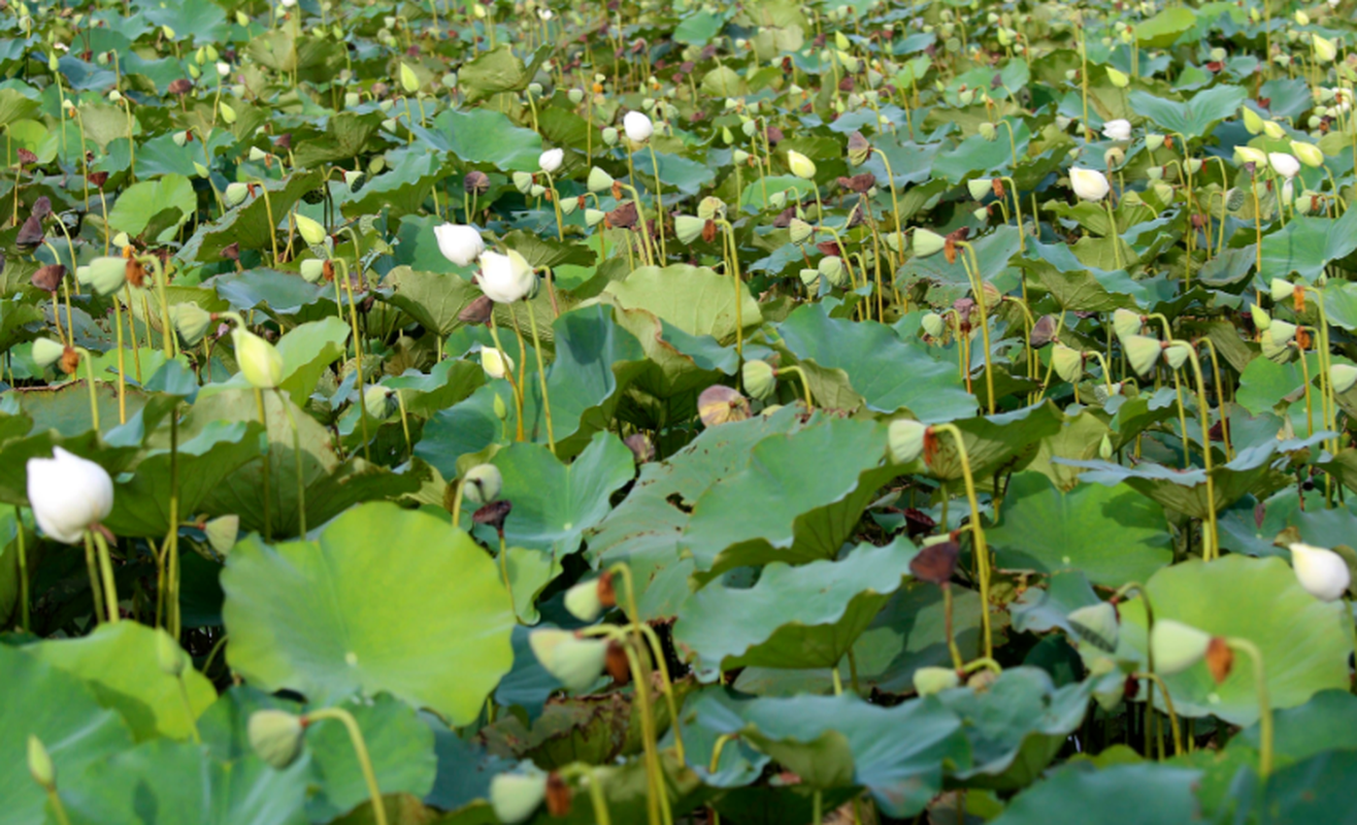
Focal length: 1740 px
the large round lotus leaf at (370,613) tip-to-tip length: 0.39 meters
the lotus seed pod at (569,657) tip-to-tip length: 0.09 meters
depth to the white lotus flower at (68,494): 2.17 meters
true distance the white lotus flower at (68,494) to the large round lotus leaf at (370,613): 0.43 meters
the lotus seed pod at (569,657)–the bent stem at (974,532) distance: 0.76 meters
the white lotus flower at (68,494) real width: 0.10 meters
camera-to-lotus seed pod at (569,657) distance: 1.98 meters
